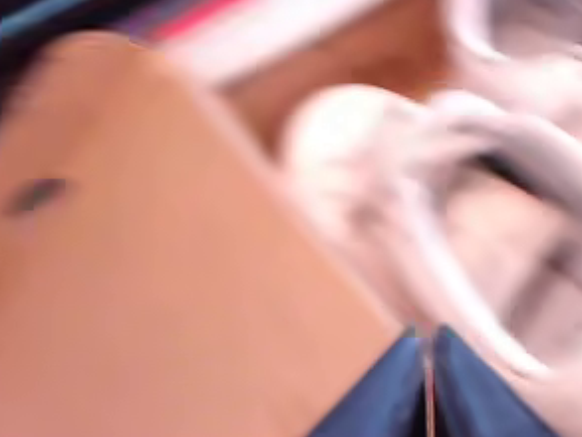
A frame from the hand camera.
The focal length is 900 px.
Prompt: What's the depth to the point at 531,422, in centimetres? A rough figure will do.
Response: ~10 centimetres

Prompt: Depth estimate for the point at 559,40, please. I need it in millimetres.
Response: ~434 millimetres

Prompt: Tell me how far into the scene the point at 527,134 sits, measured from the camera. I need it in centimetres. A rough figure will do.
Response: ~33 centimetres

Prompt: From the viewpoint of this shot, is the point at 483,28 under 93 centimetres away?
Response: yep

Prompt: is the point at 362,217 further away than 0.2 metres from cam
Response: yep

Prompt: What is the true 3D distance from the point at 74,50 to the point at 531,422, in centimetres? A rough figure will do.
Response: ~38 centimetres

